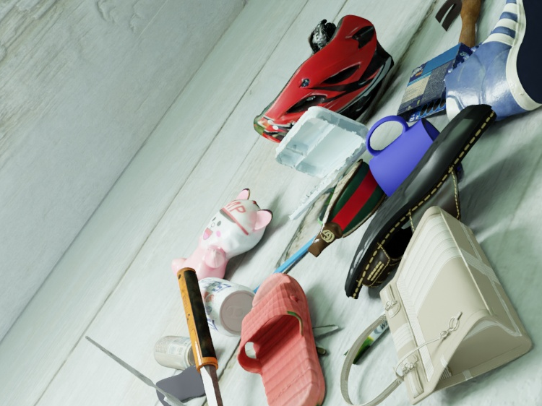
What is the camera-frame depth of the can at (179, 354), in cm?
104.9
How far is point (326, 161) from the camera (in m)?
0.914
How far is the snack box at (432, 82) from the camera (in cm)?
94.3
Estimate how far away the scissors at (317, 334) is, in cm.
88.0
